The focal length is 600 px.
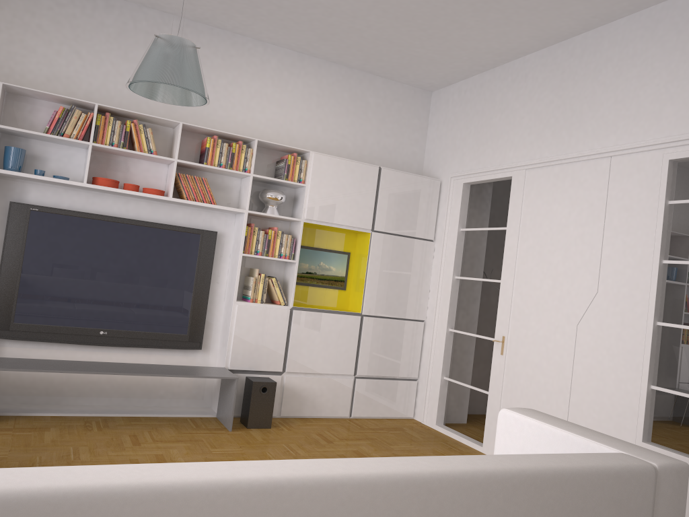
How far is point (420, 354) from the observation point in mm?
6139

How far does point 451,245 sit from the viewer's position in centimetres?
591

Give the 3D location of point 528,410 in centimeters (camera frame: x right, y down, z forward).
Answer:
(82, 74, 266)

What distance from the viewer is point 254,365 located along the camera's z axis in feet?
17.5

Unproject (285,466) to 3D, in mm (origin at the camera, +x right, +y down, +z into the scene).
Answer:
(-147, 550, 1486)

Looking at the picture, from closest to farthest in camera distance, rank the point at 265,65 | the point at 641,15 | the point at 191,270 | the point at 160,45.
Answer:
the point at 160,45
the point at 641,15
the point at 191,270
the point at 265,65

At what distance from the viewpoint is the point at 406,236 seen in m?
6.05

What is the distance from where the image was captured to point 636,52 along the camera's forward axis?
14.0 feet

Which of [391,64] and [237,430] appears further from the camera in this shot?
[391,64]

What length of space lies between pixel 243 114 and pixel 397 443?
331 cm

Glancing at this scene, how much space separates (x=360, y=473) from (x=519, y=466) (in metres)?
0.53

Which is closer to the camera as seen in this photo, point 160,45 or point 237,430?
point 160,45

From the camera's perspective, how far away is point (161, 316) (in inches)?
204

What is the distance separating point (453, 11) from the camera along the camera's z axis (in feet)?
15.2

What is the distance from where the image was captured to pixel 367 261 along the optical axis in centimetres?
586

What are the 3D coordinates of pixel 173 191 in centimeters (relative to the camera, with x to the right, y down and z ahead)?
(-152, -48, 530)

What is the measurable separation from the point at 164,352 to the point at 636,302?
3817mm

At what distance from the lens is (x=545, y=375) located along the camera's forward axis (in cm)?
462

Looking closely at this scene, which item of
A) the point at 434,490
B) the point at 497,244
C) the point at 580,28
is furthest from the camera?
the point at 497,244

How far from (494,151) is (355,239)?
1.62m

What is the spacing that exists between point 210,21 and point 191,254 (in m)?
2.12

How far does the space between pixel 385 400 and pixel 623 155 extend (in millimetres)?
3176

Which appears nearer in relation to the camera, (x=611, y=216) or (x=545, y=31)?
(x=611, y=216)
